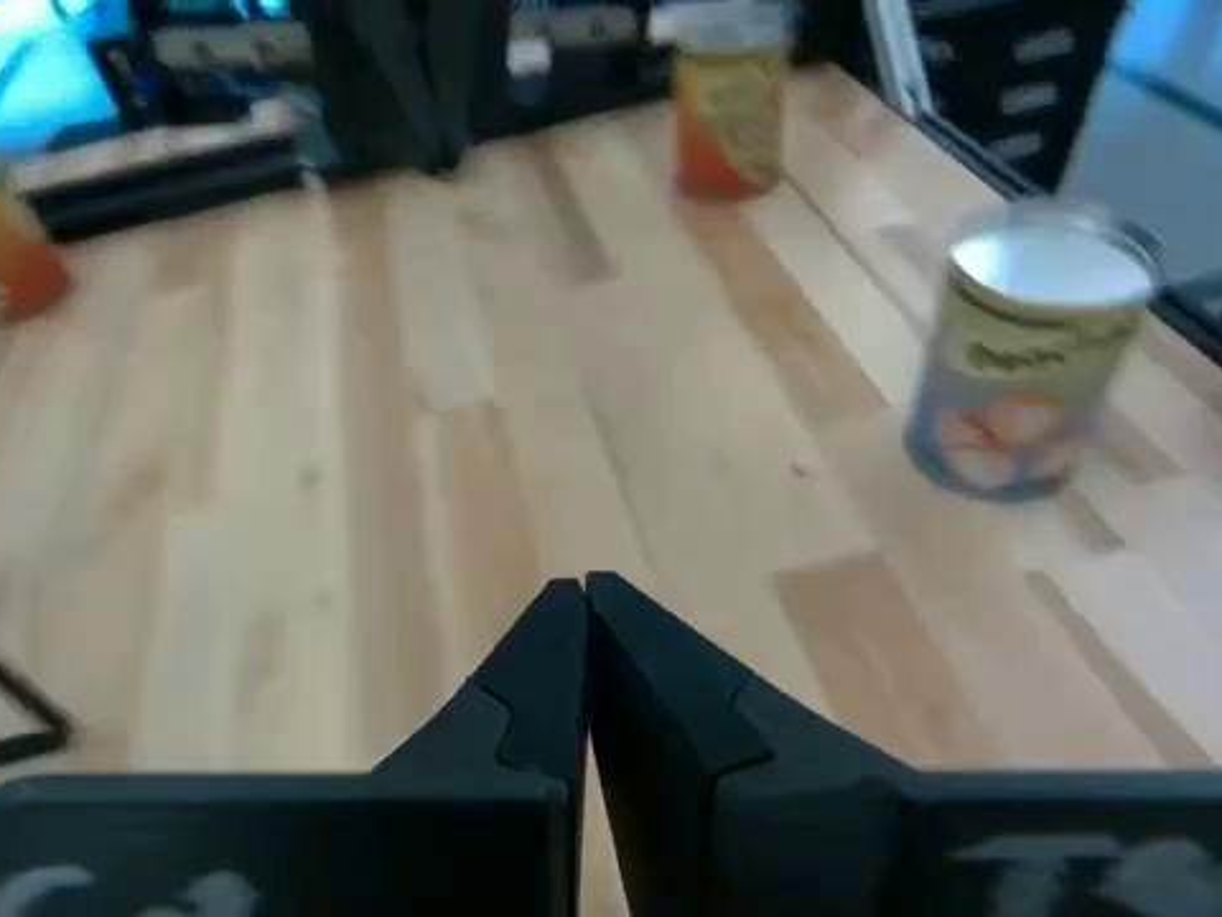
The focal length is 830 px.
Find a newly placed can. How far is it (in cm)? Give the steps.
Location: (1050, 266)
Endpoints: (999, 498), (1068, 205)
Span in pixels = √((1068 − 999)² + (498 − 205)²) = 301 px
Actual span ≈ 11.5 cm
Distance = focal length × actual span ÷ span in pixels = 830 × 11.5 ÷ 301 = 31.7 cm
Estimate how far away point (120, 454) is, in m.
0.45
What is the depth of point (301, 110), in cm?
66.6
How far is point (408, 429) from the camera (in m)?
0.43
